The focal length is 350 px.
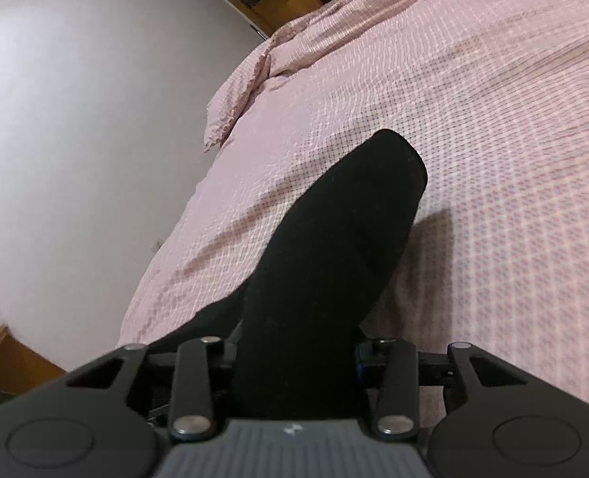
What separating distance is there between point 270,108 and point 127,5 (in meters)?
2.18

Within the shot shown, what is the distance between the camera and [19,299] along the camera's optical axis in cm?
118.3

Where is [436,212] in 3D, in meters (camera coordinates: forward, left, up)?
(0.255, -0.111, 0.021)

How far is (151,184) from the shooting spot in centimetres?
184.2

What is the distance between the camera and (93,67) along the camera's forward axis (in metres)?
1.70

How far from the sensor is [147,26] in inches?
81.12

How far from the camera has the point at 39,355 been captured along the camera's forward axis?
3.772 feet

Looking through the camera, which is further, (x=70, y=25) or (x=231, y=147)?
(x=70, y=25)

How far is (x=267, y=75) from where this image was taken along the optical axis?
1015mm

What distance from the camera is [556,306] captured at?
14.5 cm

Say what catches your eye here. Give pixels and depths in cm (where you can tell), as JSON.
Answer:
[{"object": "garment", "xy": [336, 257]}, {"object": "white wall", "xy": [32, 139], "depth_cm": 135.4}, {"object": "bedspread", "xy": [523, 139], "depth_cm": 22.4}]

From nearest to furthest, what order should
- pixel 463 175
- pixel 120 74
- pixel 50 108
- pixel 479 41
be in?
pixel 463 175
pixel 479 41
pixel 50 108
pixel 120 74

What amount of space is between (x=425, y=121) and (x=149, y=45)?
7.972 ft

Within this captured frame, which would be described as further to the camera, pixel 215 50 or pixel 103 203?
pixel 215 50

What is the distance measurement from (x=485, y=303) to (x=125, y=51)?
250.0 centimetres

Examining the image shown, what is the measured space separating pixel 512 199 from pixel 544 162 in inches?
1.59

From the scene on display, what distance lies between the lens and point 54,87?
148.5 cm

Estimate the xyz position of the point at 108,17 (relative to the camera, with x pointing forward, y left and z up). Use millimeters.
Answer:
(1827, 1332, 1590)
